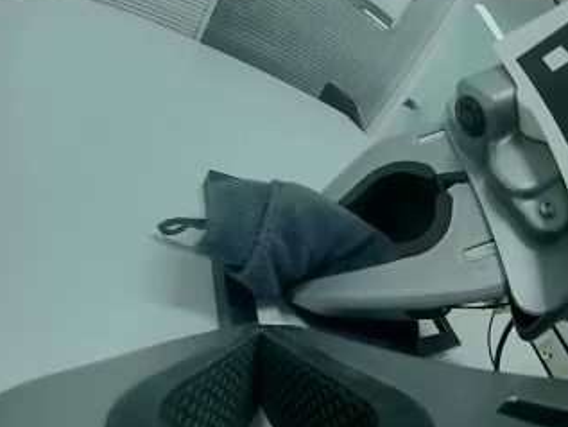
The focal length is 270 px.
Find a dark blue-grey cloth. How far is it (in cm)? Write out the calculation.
Location: (275, 235)
Endpoints: (246, 285), (311, 188)
Span in the image = √((311 − 246)² + (285 − 188)²) = 117 px
True span ≈ 5.2 cm
Distance = focal length × true span / span in the image = 270 × 5.2 / 117 = 12.0 cm
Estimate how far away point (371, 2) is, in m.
1.191
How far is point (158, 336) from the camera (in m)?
0.101
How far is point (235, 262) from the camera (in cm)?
11.1
